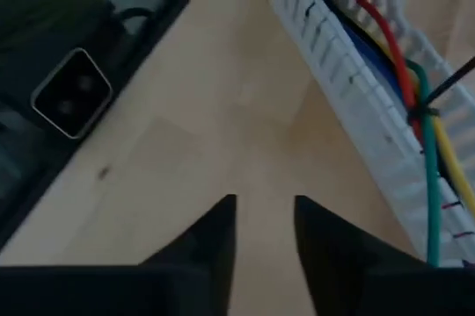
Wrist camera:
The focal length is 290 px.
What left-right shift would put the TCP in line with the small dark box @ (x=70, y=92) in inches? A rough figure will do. Left 4 in
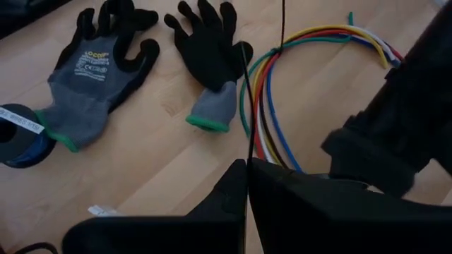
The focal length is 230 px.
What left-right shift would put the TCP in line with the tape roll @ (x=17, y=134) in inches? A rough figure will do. Left 9 in
